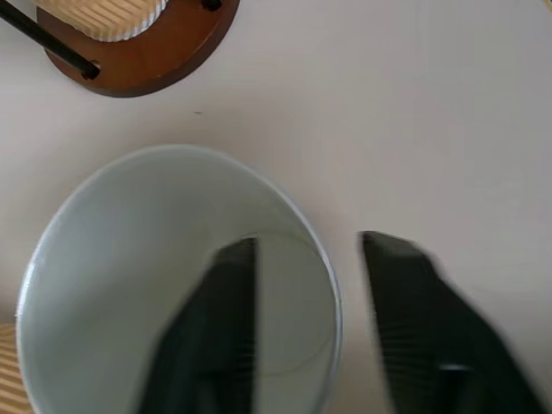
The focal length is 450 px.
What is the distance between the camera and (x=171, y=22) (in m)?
0.187

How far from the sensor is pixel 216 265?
0.084 m

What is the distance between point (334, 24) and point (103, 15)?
0.302 ft

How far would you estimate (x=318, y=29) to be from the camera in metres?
0.180

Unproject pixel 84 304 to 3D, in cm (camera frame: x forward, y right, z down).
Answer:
(11.7, -5.1, 2.6)

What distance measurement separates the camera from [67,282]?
11.3cm

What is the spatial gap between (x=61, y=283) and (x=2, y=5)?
0.100m

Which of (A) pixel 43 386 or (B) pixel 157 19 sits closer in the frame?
(A) pixel 43 386

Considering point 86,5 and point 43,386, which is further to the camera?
point 86,5

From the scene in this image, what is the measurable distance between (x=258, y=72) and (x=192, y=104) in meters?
0.031

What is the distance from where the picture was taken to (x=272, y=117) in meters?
0.181

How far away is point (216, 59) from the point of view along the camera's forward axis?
188 millimetres

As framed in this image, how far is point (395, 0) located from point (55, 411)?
17.9cm

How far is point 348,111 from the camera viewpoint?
0.175 m

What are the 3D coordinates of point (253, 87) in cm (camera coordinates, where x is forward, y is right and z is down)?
(18.4, -0.9, -5.0)

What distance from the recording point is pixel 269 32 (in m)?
0.185

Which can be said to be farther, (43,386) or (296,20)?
(296,20)

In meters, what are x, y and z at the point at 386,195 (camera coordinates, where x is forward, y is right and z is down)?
(0.168, 0.041, -0.005)

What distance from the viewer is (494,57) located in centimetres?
16.8

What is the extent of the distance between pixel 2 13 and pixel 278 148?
4.29 inches

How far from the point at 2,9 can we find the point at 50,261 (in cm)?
9.5
